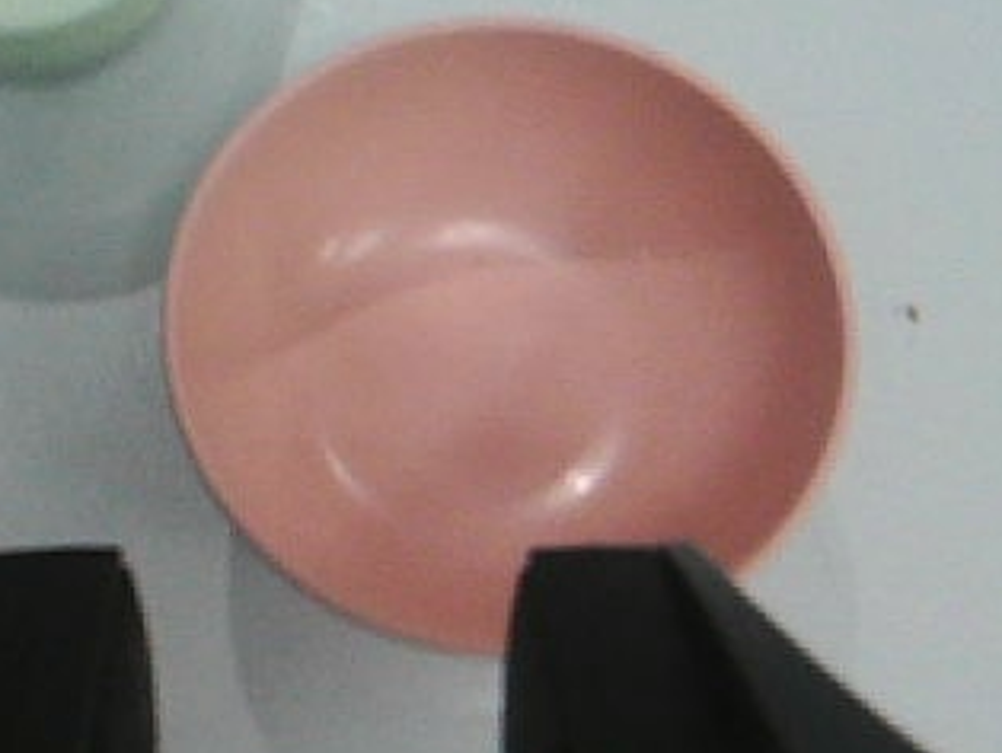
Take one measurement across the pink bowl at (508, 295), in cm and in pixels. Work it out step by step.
Physical size: about 13.3 cm
Edge pixels: (186, 430), (818, 217)
Size in the image = sqrt((818 - 186)^2 + (430 - 217)^2) = 667 px
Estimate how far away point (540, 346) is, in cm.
34.8
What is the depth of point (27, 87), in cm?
39.4
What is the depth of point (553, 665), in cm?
9.6
